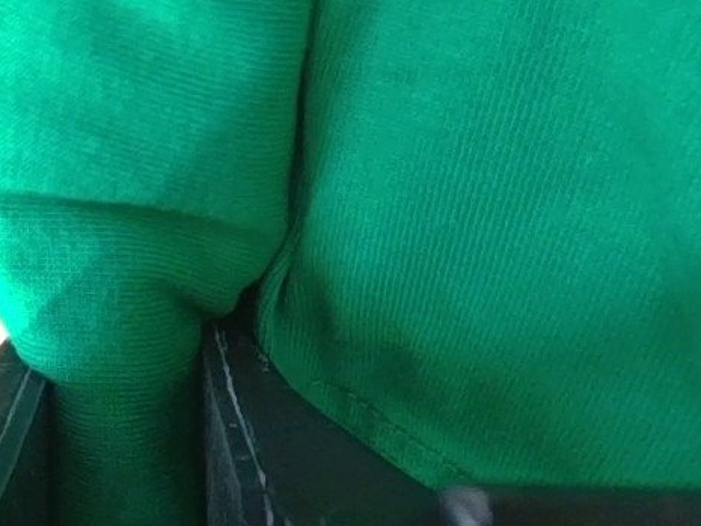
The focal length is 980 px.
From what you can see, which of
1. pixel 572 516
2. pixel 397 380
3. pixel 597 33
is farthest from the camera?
pixel 397 380

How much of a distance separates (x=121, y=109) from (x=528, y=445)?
0.061 meters

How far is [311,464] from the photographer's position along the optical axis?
0.280 ft

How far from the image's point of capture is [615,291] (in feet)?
0.356

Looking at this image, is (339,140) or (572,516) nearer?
(572,516)

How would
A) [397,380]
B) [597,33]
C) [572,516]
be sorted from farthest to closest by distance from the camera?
1. [397,380]
2. [597,33]
3. [572,516]

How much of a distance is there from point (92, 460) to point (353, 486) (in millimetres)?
49

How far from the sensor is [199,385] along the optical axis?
0.412 ft

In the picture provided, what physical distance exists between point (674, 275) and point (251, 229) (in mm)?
47

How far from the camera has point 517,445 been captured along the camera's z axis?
12.1 centimetres

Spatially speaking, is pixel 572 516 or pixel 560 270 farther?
pixel 560 270

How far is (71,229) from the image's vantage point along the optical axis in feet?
0.371

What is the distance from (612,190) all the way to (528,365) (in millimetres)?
22

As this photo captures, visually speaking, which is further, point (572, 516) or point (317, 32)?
point (317, 32)

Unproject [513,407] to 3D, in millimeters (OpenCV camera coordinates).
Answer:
(18, 16, 119)

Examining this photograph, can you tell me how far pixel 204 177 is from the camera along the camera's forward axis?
0.375 feet

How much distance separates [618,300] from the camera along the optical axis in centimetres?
10.9

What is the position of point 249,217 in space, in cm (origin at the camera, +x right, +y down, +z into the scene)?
(-1.3, -0.6, 12.1)

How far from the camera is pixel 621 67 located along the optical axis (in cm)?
10.1

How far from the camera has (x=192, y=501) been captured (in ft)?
0.411

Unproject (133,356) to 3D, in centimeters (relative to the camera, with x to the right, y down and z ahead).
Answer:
(-2.7, 1.1, 11.7)

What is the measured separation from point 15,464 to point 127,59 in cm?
4.8
